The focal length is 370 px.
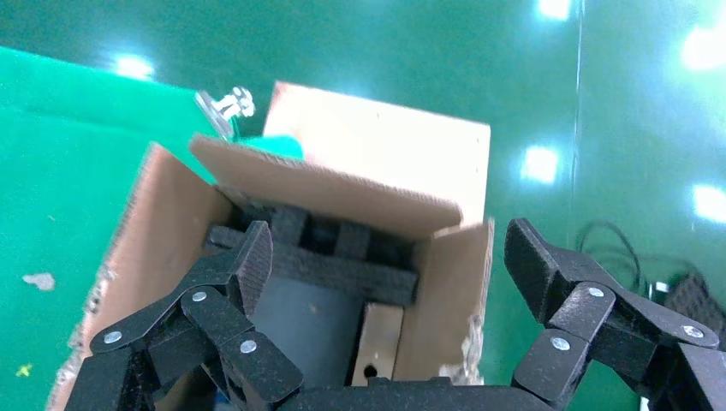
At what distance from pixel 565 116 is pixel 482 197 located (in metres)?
0.177

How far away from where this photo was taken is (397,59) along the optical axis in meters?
0.513

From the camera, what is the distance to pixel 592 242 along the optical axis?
52.1cm

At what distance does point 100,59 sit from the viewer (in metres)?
0.470

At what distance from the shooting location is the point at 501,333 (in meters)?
0.498

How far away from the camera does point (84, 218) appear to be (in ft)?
1.480

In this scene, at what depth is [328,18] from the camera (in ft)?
1.665

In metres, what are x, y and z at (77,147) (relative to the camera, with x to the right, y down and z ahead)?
(-0.357, -0.077, 0.458)

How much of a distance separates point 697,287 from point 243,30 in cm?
72.6

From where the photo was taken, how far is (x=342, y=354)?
0.459m

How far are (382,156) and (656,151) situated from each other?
41.0 centimetres

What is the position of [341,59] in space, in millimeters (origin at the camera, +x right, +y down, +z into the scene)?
(-33, -203, 504)

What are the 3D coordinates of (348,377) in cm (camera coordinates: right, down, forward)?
(-2.1, 20.5, 45.5)

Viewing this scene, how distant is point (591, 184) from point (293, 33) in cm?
46.5

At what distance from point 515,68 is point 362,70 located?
0.221 m

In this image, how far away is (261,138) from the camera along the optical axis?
43.8 centimetres

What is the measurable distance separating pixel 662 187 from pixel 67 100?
81.6 cm

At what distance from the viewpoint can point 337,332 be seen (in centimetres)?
46.1
